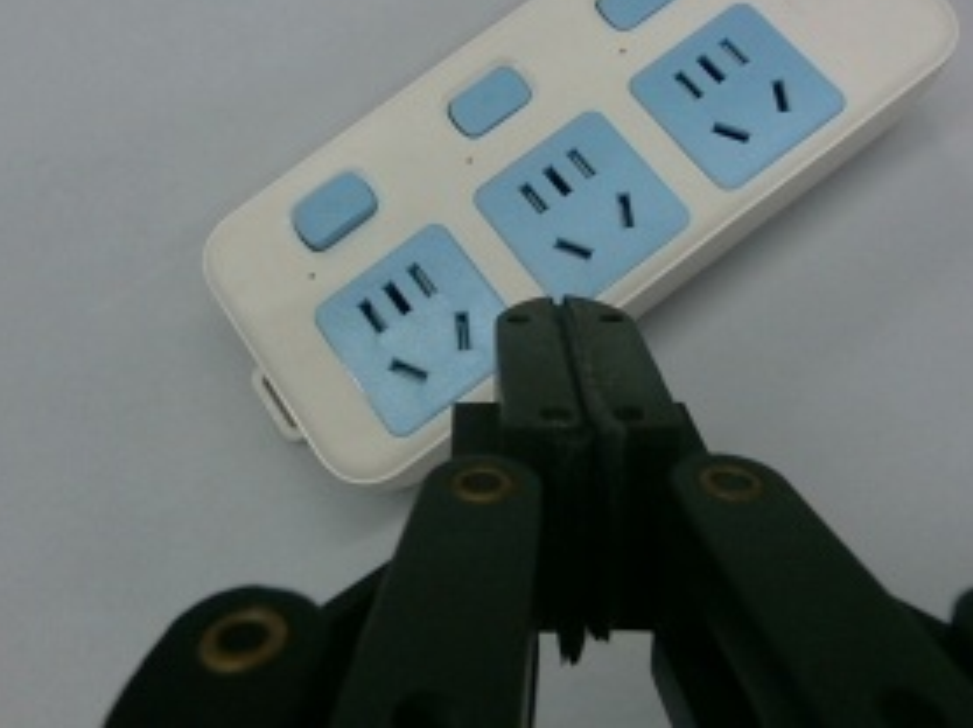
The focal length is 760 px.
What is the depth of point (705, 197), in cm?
15.7
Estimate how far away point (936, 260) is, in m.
0.18
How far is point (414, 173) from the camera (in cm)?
16.7
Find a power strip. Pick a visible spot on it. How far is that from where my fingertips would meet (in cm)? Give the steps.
Where the fingertips would meet: at (562, 359), depth ≈ 11.4 cm
Power strip: at (684, 82), depth ≈ 16.5 cm
Forward = object depth - fingertip depth = 16.5 - 11.4 = 5.1 cm
Right of the fingertips ≈ 3.1 cm
Down from the fingertips ≈ -5.7 cm
Total distance = sqrt(forward^2 + right^2 + down^2) = sqrt(5.1^2 + 3.1^2 + (-5.7)^2) = 8.3 cm
